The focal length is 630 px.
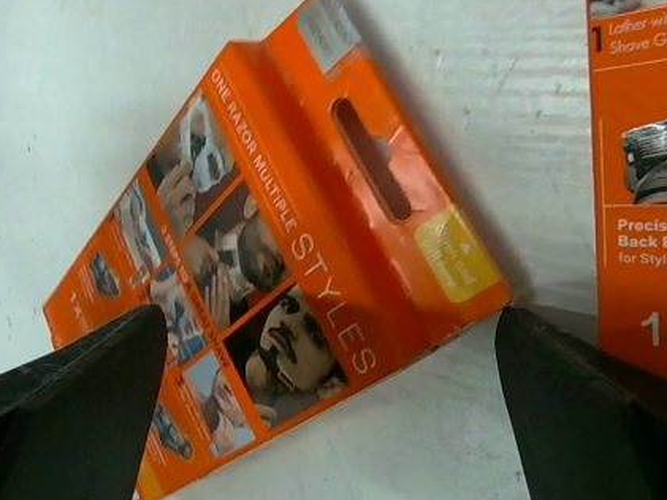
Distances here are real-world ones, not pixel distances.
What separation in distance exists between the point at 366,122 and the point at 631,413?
0.313 feet

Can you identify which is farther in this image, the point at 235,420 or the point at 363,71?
the point at 235,420

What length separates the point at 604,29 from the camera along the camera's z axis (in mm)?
123

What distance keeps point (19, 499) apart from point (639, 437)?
3.24 inches

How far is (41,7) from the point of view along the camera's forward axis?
0.286 m

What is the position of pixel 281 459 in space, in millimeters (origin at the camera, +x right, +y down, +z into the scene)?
(-18, 73, 219)

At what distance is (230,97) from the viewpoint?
0.168 metres

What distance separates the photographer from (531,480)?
0.126 meters

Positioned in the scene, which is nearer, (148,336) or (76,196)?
(148,336)

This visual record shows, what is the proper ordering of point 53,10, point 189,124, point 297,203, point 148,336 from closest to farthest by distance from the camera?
point 148,336 → point 297,203 → point 189,124 → point 53,10

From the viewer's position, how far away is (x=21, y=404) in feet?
0.285

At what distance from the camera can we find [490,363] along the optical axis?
15.8 cm

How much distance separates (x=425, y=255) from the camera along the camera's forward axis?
0.488ft

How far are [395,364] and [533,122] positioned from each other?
0.210 ft

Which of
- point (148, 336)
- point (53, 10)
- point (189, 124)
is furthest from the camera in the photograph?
point (53, 10)

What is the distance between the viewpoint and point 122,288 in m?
0.223

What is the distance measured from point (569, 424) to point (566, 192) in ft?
0.180

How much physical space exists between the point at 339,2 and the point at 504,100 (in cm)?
5.8

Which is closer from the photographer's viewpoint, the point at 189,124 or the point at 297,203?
the point at 297,203

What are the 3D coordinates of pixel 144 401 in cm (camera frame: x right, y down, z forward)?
(-4.1, 3.3, 13.6)

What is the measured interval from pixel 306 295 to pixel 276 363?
0.025 meters

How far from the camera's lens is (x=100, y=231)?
23.0 cm

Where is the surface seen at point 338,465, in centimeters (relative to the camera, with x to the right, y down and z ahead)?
(0.2, 6.9, 20.1)
